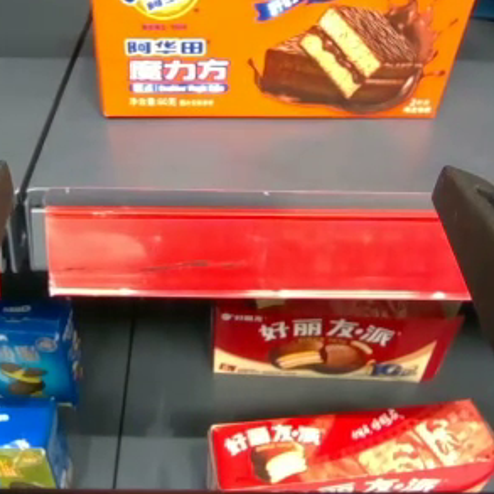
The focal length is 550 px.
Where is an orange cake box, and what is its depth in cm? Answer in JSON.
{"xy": [282, 2], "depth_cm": 24.2}
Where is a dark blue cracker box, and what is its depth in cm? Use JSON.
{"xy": [27, 348], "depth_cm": 52.8}
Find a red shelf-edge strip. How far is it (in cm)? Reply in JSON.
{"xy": [199, 252], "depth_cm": 23.8}
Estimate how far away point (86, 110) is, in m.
0.291
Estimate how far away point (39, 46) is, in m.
0.352
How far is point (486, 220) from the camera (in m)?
0.103
